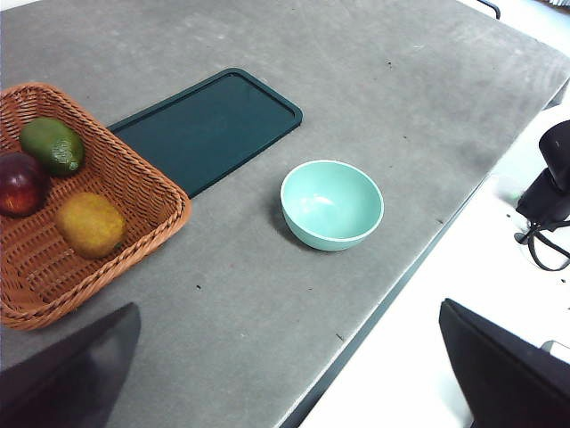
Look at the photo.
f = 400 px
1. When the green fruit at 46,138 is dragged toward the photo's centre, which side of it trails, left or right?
left
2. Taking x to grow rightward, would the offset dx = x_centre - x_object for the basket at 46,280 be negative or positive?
positive
